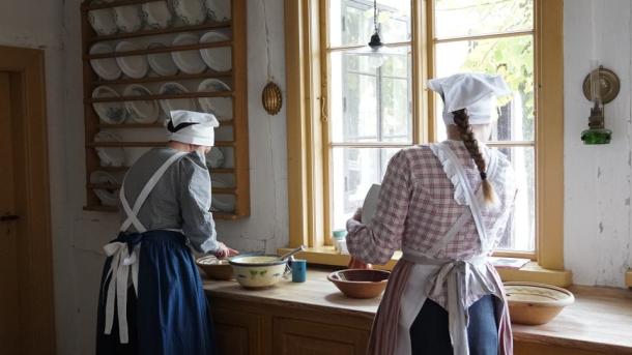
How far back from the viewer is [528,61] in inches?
121

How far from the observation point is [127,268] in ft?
10.4

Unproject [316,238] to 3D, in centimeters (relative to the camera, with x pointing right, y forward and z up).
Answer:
(0, 362, -29)

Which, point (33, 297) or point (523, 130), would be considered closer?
point (523, 130)

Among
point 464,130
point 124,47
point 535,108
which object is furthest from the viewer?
point 124,47

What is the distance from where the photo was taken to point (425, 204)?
226cm

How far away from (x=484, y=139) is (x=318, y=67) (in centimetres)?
142

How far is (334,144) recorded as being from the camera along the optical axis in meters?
3.60

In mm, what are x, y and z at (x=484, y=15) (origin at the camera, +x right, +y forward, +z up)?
(697, 3166, 673)

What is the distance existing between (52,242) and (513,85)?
2.71 meters

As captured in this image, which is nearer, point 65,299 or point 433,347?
point 433,347

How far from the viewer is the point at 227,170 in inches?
146

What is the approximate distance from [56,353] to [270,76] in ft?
6.94

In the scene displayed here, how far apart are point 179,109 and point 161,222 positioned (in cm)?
95

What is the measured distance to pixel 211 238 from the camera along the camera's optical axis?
3.12m

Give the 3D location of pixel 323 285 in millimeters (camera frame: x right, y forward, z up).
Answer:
(33, 3244, -457)

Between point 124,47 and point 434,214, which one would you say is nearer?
point 434,214

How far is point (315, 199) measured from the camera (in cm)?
360

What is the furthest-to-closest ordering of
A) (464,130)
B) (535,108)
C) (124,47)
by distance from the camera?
(124,47) → (535,108) → (464,130)

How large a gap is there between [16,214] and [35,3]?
1.17 meters

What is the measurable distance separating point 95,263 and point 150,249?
140cm

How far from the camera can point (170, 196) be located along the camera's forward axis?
3129 millimetres

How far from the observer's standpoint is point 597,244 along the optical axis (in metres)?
2.92
